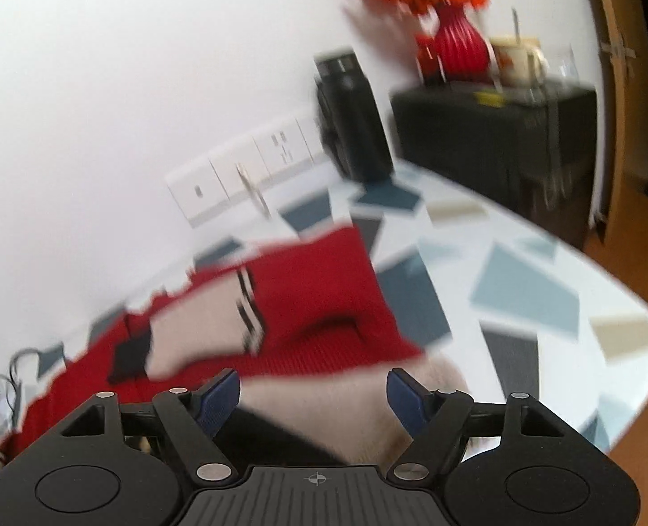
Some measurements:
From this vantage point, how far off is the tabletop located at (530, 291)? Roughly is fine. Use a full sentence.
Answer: The tabletop located at (530, 291) appears at a camera distance of 31 cm.
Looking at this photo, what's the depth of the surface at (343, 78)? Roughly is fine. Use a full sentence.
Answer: From where the picture was taken, the surface at (343, 78) is about 48 cm away.
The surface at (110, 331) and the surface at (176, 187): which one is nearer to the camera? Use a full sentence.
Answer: Of the surface at (110, 331) and the surface at (176, 187), the one in front from the camera's view is the surface at (110, 331).
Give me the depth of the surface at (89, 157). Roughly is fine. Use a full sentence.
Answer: Along the camera's viewing axis, the surface at (89, 157) is 45 cm out.
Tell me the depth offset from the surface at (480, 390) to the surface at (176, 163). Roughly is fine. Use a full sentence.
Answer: The depth gap between the surface at (480, 390) and the farther surface at (176, 163) is 27 cm.
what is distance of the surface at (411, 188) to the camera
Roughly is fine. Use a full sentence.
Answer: The photo places the surface at (411, 188) at a depth of 54 cm.
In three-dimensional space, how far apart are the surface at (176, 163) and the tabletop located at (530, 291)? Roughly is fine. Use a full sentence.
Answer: distance from the surface at (176, 163) to the tabletop located at (530, 291) is roughly 55 cm
